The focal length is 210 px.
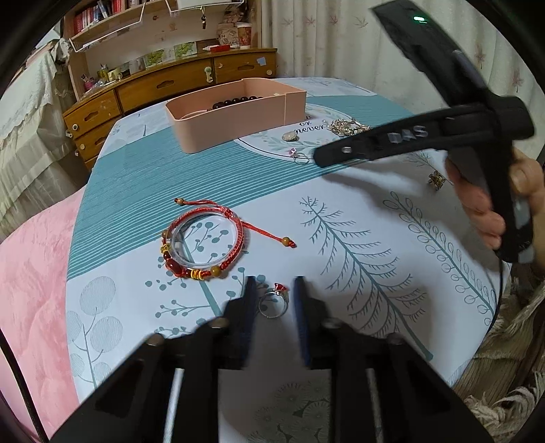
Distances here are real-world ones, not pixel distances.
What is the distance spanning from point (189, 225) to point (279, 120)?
189 mm

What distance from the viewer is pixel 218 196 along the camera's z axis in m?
0.180

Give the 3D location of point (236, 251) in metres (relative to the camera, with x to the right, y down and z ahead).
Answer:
(-0.023, 0.014, 0.139)

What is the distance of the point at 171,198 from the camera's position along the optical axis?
180 millimetres

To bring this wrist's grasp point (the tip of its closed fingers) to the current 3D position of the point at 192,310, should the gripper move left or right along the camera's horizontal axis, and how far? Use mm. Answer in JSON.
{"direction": "left", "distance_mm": 50}

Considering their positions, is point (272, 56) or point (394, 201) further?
point (272, 56)

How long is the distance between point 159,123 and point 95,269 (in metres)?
0.288

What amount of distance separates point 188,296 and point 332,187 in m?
0.152

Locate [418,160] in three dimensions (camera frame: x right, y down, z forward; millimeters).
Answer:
(207, -100, 230)

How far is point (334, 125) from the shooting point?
0.849 ft

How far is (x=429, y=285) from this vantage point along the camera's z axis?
125 millimetres

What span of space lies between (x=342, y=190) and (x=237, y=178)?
3.90 inches

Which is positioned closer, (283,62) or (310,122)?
(310,122)

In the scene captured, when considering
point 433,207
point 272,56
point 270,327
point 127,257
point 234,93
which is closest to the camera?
point 270,327

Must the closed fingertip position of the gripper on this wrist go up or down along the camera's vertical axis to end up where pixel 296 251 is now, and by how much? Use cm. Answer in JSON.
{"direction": "up", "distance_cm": 2.0}

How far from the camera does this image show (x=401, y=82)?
391mm

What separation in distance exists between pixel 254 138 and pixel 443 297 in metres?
0.261

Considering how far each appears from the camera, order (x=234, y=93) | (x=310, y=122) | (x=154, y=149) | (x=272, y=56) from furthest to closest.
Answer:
(x=272, y=56) > (x=234, y=93) > (x=310, y=122) > (x=154, y=149)

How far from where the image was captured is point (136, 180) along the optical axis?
0.661 feet

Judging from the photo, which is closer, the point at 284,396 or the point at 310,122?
the point at 284,396

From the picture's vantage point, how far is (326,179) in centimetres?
19.3

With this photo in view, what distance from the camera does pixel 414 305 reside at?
0.382 ft

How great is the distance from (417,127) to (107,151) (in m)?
0.414

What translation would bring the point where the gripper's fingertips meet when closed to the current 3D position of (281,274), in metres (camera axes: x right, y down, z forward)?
(0.007, -0.007, 0.005)

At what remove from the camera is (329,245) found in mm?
149

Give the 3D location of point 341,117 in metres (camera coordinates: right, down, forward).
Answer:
(0.117, -0.188, 0.296)

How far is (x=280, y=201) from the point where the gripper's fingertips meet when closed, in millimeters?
74
